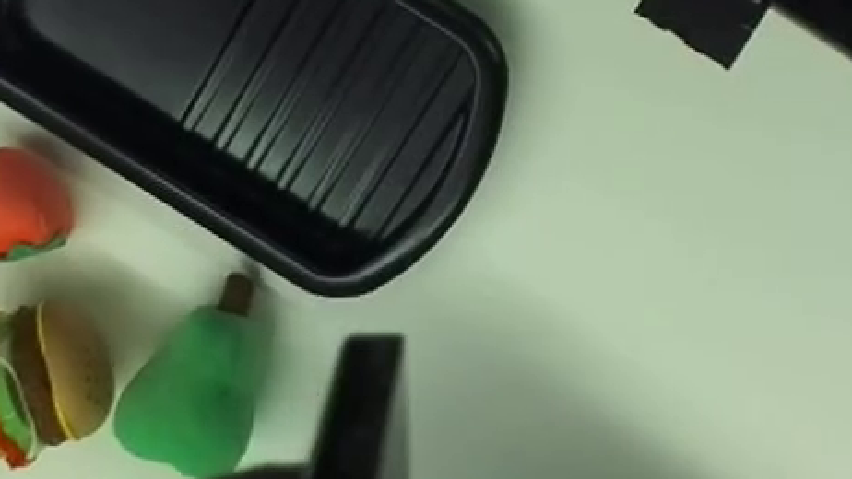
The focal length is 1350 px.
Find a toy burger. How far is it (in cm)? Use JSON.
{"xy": [32, 380], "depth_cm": 64.9}
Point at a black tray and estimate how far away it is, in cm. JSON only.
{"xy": [220, 39], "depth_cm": 64.0}
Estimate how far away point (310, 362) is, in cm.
69.2
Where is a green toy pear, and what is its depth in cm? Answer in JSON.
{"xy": [196, 389], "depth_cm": 63.8}
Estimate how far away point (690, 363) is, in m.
0.66
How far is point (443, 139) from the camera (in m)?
0.63
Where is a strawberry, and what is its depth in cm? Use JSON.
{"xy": [13, 201], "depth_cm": 63.9}
